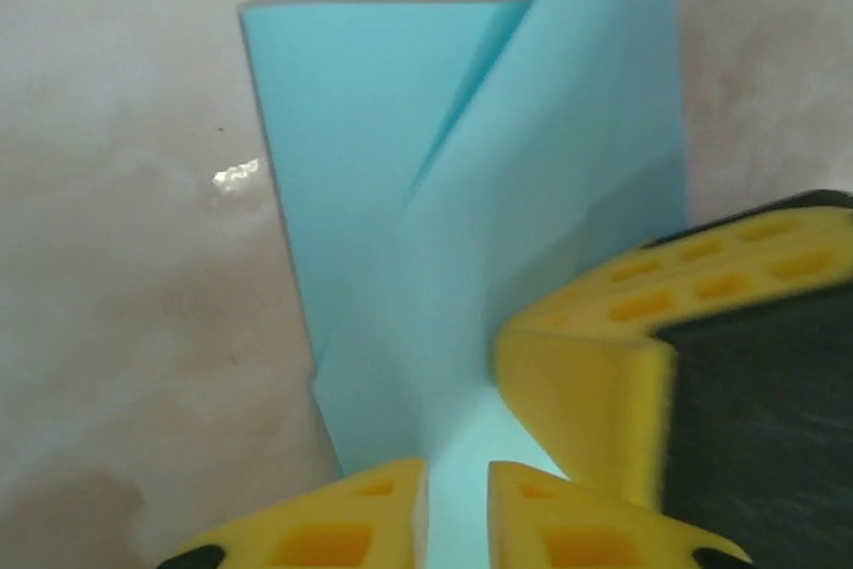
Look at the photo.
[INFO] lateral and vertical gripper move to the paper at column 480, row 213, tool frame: 0.1 in right, 1.4 in up
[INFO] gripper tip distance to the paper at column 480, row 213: 1.9 in
